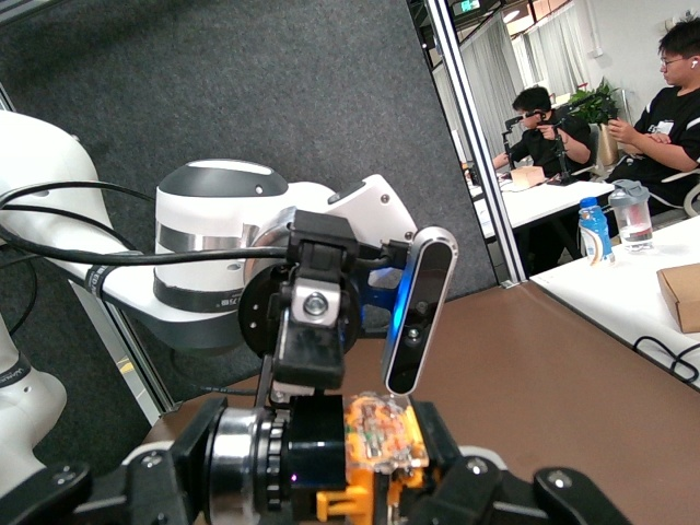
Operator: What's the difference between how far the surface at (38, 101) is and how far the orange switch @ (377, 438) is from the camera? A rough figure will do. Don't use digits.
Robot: One hundred seven centimetres.
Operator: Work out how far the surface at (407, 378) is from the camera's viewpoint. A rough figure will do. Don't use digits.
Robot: Twenty-four centimetres.
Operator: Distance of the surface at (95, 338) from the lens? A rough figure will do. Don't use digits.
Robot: One hundred twenty-six centimetres.
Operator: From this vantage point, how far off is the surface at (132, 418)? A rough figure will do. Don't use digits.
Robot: One hundred twenty-seven centimetres.
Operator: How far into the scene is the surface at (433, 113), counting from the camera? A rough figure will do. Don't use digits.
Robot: One hundred twenty-four centimetres.
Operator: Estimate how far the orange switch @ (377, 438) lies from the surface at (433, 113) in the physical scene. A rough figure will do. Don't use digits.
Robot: One hundred twenty-four centimetres.
